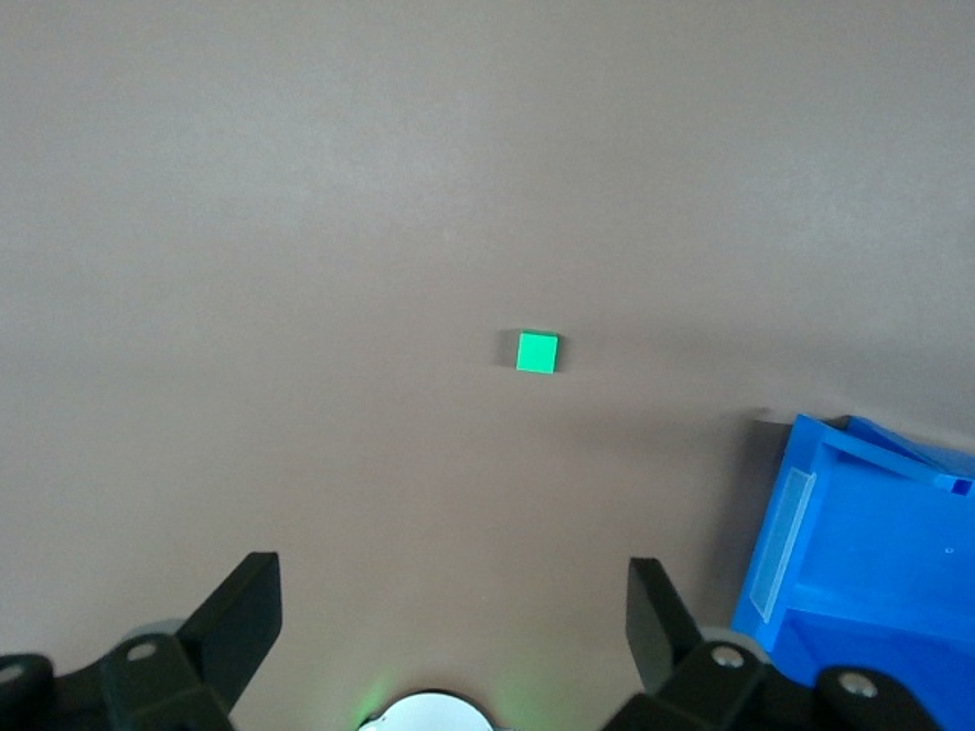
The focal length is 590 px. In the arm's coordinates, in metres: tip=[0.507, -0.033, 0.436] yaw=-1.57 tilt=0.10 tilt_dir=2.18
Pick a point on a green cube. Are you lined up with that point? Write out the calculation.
Green cube: at (537, 352)
Going straight down, the gripper lands at: (519, 369)
Offset right in the picture ≈ 0.018 m
Offset up in the picture ≈ 0.021 m
Picture right, in the arm's axes = (cos(yaw), sin(yaw)) = (cos(-1.57), sin(-1.57)) = (0.001, -1.000)
Picture up, in the arm's axes = (-sin(yaw), cos(yaw)) = (1.000, 0.001)
Move = offset right × picture right + offset up × picture up = 0.018 × (0.001, -1.000) + 0.021 × (1.000, 0.001) = (0.021, -0.018) m
Goal = tip + move = (0.507, -0.033) + (0.021, -0.018) = (0.528, -0.051) m
Length of the move = √(0.021² + (-0.018)²) = 0.028 m
Lined up (within 0.02 m)? 0.028 ≥ 0.02, so no
